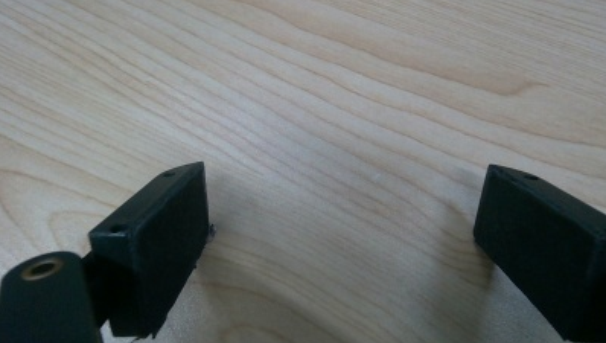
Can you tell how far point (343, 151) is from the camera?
Roughly 114 mm.

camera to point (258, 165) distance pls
Roughly 112 mm.

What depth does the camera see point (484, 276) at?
Roughly 94 mm.

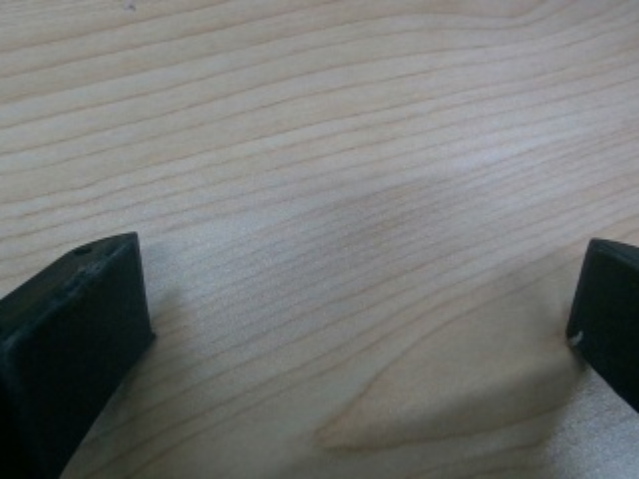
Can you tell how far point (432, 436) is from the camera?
Roughly 90 mm.

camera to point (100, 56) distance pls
Roughly 131 mm.

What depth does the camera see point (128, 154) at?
Roughly 118 mm.

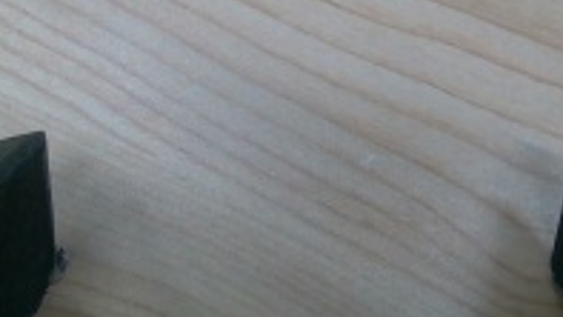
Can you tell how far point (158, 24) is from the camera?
Roughly 122 mm.

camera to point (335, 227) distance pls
Roughly 105 mm.

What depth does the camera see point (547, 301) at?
Roughly 102 mm.

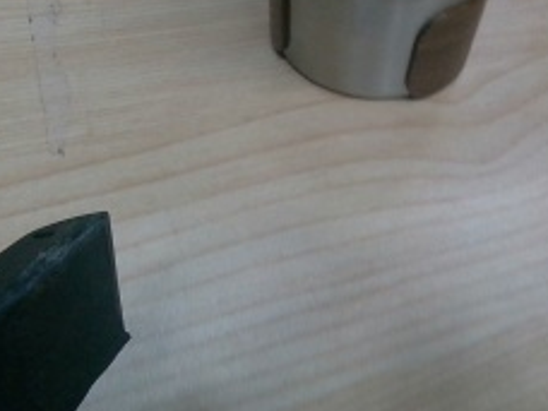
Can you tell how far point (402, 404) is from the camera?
Roughly 116 mm.

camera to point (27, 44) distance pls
Roughly 184 mm.

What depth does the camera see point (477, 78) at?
Roughly 174 mm.

